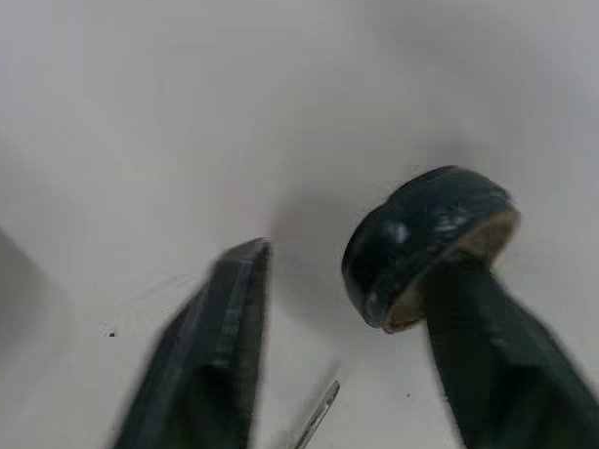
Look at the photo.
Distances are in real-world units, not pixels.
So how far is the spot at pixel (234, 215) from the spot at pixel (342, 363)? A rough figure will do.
I get 2in.
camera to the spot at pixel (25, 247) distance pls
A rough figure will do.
That's 4in.
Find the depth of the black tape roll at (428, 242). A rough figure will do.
3in or so.
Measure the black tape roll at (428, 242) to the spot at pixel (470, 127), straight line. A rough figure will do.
2in or so.
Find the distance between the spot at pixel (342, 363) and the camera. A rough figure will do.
Estimated at 4in.
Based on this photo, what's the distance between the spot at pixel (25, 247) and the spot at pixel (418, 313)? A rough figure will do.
It's about 4in.
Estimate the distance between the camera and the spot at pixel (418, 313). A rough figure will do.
4in.
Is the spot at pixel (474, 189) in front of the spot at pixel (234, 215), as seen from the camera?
Yes
